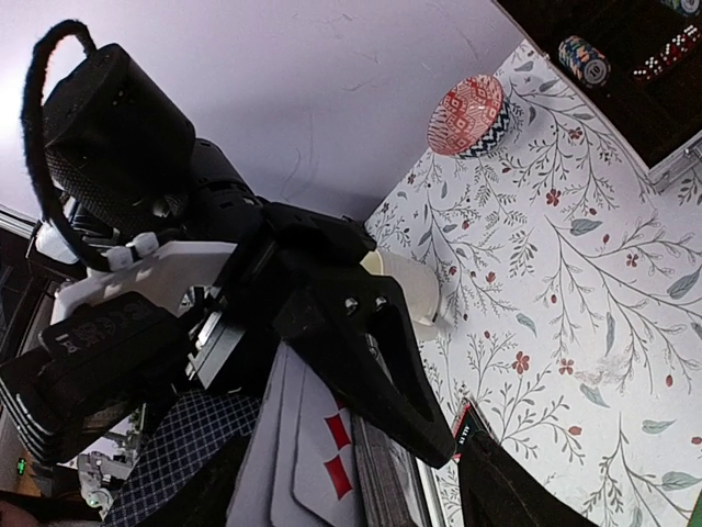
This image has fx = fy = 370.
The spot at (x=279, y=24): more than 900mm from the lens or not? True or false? false
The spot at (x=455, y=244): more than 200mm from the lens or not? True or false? true
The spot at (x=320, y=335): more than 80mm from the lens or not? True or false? true
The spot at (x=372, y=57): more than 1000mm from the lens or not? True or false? false
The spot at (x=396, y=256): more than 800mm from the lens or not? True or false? false
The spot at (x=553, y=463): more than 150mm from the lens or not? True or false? true
